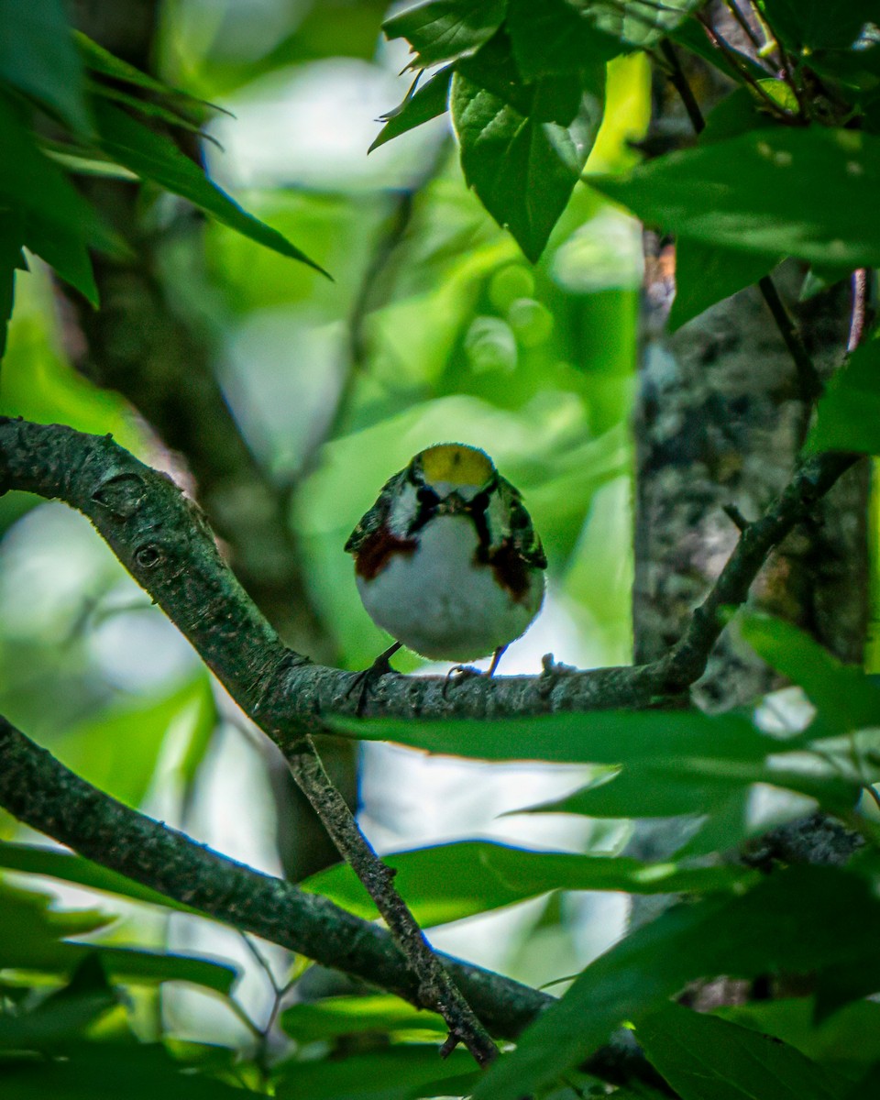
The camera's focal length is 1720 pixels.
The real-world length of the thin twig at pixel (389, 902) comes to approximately 0.10 m.
